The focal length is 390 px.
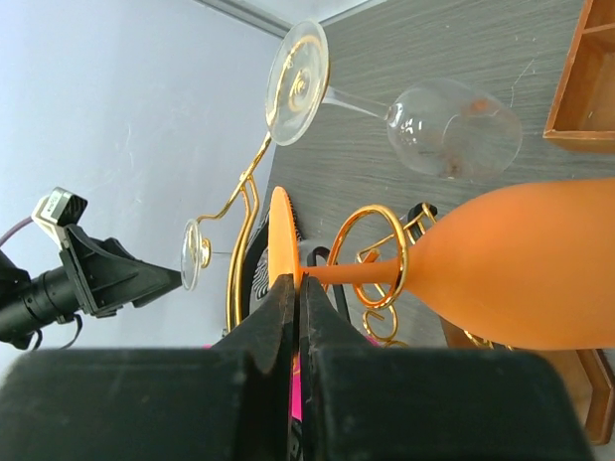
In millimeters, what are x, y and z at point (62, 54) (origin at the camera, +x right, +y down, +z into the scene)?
(-445, -319, 698)

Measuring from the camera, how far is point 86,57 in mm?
718

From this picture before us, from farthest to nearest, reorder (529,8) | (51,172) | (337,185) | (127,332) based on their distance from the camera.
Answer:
(127,332) > (51,172) > (337,185) > (529,8)

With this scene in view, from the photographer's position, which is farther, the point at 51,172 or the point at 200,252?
the point at 51,172

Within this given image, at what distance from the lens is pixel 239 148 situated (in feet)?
2.962

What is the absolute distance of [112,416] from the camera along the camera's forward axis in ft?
0.100

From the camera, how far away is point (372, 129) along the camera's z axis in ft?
1.996

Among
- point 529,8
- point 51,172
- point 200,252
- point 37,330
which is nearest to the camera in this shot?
point 200,252

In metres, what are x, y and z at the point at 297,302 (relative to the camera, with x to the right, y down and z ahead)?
(-0.003, 0.021, 0.115)

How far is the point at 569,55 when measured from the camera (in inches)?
12.98

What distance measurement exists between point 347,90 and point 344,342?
656mm

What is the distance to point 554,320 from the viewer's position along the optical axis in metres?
0.138

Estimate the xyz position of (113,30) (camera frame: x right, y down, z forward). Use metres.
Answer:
(-0.365, -0.377, 0.728)

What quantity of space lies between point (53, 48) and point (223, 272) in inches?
22.12

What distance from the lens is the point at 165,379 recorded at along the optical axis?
3.2 cm

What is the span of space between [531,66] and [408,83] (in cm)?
17.7

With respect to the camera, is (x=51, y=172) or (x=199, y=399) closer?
(x=199, y=399)

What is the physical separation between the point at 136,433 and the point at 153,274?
0.448 m

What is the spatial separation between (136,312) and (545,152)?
0.837m

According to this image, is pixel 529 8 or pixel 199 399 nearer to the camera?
pixel 199 399

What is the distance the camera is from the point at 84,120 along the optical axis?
740 mm

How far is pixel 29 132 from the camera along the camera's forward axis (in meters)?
0.703

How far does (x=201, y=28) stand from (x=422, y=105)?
2.291 ft
